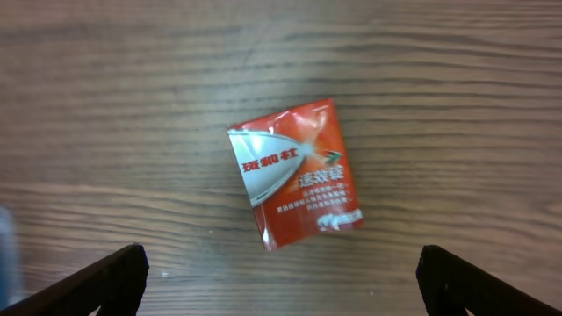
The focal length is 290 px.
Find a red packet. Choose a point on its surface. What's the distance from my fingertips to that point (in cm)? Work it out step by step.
Where the fingertips would meet: pixel (277, 261), depth ~ 9.5 cm
Red packet: pixel (287, 144), depth ~ 18.4 cm
Forward = object depth - fingertip depth = 18.4 - 9.5 = 8.9 cm
Right of the fingertips ~ 0.6 cm
Down from the fingertips ~ -4.3 cm
Distance = sqrt(forward**2 + right**2 + down**2) = sqrt(8.9**2 + 0.6**2 + (-4.3)**2) = 9.9 cm
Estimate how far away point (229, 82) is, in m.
0.206
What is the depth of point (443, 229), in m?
0.227
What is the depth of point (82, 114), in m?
0.210
